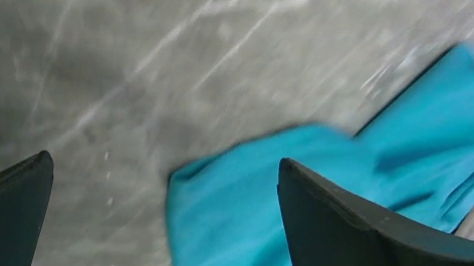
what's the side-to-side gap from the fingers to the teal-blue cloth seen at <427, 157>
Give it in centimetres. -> right 21.6 cm
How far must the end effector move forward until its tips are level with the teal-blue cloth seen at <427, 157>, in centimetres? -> roughly 10.8 cm
